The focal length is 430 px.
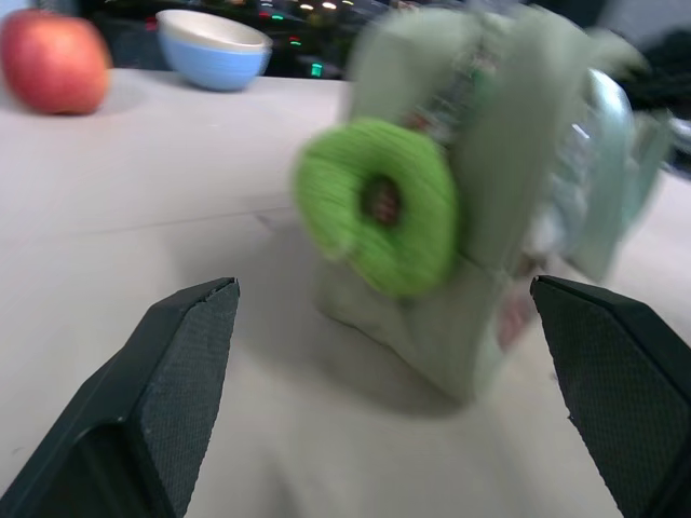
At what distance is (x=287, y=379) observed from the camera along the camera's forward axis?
19.1 cm

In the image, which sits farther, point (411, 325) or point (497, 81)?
point (411, 325)

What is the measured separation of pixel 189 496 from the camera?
0.069 metres

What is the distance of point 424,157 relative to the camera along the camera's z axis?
0.463ft

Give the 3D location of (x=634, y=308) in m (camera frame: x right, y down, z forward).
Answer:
(0.051, 0.008, 0.075)

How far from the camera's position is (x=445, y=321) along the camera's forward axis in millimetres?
171

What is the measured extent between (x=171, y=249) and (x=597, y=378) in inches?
9.37

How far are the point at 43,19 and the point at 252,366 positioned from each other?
0.372 meters

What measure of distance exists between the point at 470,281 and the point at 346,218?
0.052 meters

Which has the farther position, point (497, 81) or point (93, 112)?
point (93, 112)

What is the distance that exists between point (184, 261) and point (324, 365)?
10.9cm

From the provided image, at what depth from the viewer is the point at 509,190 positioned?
0.139 metres

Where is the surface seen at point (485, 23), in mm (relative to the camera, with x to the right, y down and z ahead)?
(48, -83, 146)

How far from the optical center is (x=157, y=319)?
7.3 centimetres

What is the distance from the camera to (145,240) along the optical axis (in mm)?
261

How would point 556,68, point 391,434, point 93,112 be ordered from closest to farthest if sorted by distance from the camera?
point 556,68 → point 391,434 → point 93,112

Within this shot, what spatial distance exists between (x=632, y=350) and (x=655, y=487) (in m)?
0.020

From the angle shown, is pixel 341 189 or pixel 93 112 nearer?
pixel 341 189

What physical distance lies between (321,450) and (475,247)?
9.8 centimetres

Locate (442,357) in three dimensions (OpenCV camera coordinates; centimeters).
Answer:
(4.0, 4.1, 17.8)

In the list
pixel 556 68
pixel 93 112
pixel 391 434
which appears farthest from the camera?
pixel 93 112

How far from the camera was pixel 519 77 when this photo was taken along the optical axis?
0.439ft

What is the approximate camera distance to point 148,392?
0.193ft
